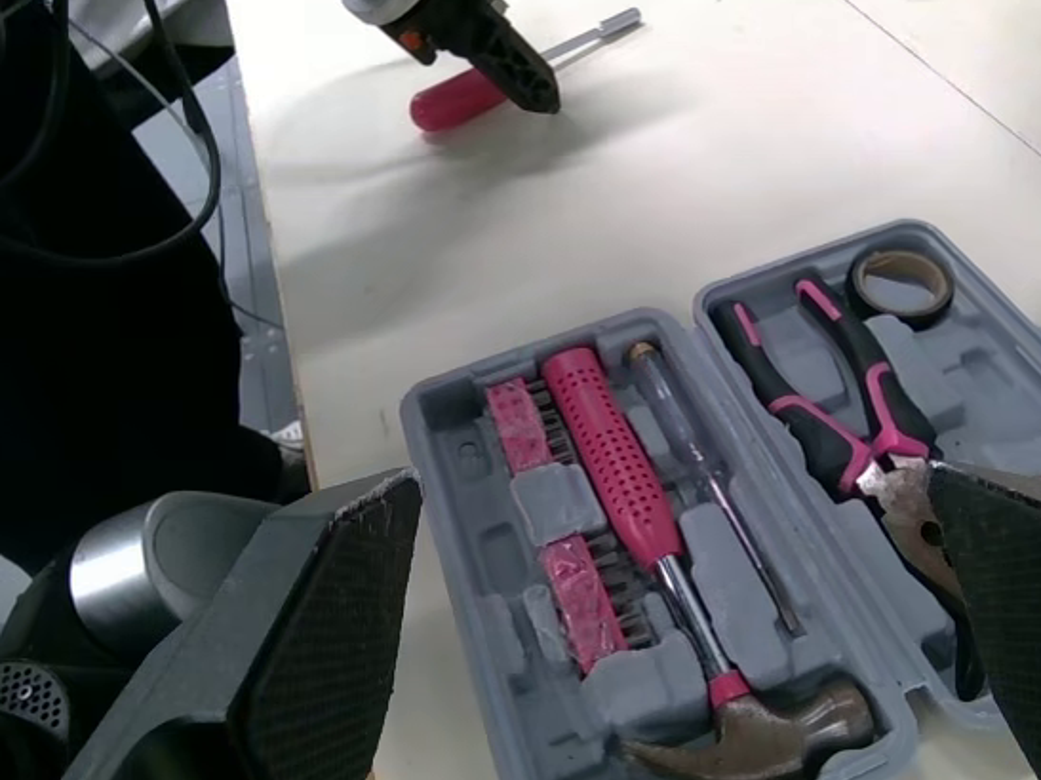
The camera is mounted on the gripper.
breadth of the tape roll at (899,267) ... 43 millimeters.
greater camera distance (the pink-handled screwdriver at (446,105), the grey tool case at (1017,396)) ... The pink-handled screwdriver.
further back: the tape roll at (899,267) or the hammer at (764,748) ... The tape roll.
